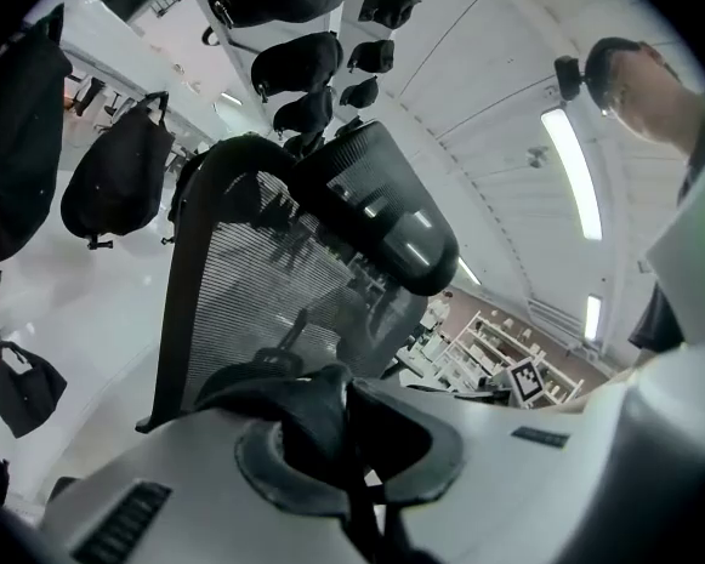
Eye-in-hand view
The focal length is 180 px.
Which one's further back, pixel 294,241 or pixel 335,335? pixel 335,335
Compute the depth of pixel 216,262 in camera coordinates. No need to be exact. 190 mm
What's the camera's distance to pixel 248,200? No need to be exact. 193 mm
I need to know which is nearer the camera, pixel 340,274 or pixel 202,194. pixel 202,194
